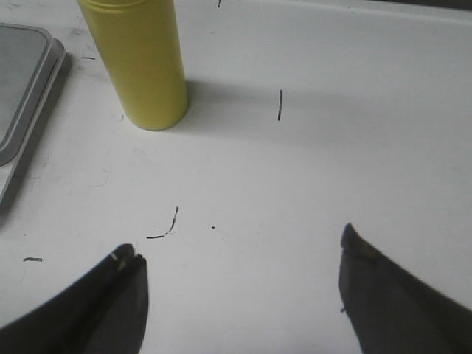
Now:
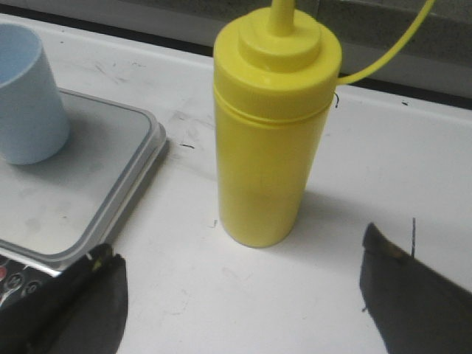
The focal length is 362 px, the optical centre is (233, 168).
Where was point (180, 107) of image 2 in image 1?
[76, 23]
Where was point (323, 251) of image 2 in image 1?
[212, 125]
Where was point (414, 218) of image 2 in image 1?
[281, 90]
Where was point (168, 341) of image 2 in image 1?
[96, 205]
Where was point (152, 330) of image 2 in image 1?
[82, 200]
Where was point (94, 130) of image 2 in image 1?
out of view
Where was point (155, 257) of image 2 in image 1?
[76, 149]
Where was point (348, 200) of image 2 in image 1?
[230, 83]
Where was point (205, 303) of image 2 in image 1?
[122, 175]
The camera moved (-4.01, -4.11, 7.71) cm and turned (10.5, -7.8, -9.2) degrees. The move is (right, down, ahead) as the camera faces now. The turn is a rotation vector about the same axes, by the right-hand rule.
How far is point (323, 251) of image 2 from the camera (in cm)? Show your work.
Match in image 1: (212, 125)
Lens distortion: small
Corrected for the turn = (212, 125) rotated by (-10.5, 7.8, 9.2) degrees = (263, 193)
Disparity in x = 263 - 323 = -60 px
Pixels from centre = 263 - 233 = 30 px
Depth = (focal length × move right - pixels from centre × move ahead) / disparity = (362 × (-4.01) - 30 × 7.71) / (-60) = (-1451.62 - 231.3) / (-60) = -1682.92 / (-60) = 28.0 cm
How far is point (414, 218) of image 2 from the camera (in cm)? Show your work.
Match in image 1: (281, 90)
Lens distortion: small
Corrected for the turn = (281, 90) rotated by (-10.5, 7.8, 9.2) degrees = (338, 169)
Disparity in x = 338 - 414 = -76 px
Pixels from centre = 338 - 233 = 105 px
Depth = (focal length × move right - pixels from centre × move ahead) / disparity = (362 × (-4.01) - 105 × 7.71) / (-76) = (-1451.62 - 809.55) / (-76) = -2261.17 / (-76) = 29.8 cm
